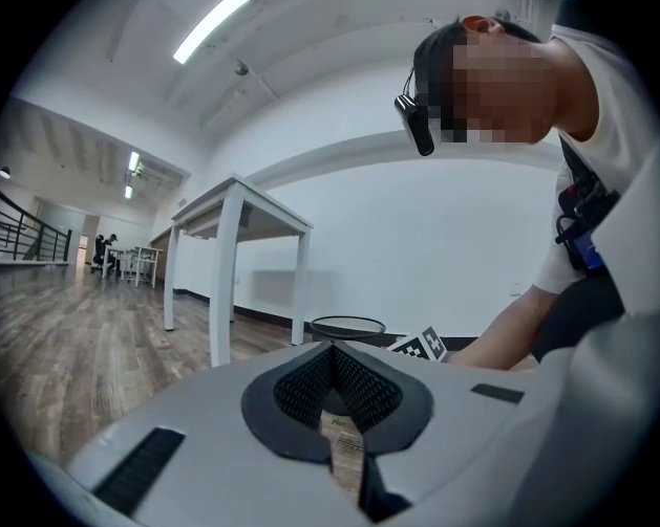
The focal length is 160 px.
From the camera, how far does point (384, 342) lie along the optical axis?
3.038ft

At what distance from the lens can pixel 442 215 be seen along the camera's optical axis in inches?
34.82

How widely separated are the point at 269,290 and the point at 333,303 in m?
0.64

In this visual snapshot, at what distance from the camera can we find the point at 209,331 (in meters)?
0.91

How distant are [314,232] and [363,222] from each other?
40.3cm

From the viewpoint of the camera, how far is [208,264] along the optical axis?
1902mm

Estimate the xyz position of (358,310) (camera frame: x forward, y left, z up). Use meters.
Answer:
(1.031, -0.191, -0.319)

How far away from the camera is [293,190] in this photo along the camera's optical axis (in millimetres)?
1431

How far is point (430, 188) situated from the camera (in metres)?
0.93

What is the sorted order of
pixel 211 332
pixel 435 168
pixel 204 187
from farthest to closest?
1. pixel 204 187
2. pixel 435 168
3. pixel 211 332

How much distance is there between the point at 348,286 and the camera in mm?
1082

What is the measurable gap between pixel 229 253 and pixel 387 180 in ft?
3.70

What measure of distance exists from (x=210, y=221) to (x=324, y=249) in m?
0.78

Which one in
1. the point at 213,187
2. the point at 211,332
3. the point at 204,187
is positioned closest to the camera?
the point at 211,332

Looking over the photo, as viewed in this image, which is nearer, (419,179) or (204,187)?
(419,179)

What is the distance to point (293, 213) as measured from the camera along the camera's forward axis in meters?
0.82

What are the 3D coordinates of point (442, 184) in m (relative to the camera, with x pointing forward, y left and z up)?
(0.898, -0.781, 0.551)

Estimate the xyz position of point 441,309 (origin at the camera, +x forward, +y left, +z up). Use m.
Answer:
(0.823, -0.674, -0.281)

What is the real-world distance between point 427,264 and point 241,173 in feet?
6.97

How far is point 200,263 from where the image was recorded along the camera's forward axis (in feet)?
6.59

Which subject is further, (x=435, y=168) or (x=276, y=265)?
(x=276, y=265)

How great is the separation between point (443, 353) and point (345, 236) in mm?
993
